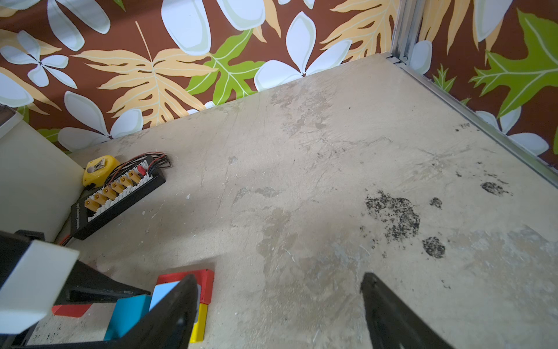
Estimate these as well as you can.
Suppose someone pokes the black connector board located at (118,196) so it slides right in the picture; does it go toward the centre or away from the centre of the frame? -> Toward the centre.
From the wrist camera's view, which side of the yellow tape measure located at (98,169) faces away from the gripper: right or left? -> Left.
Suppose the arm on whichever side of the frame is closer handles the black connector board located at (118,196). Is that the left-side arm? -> Yes.
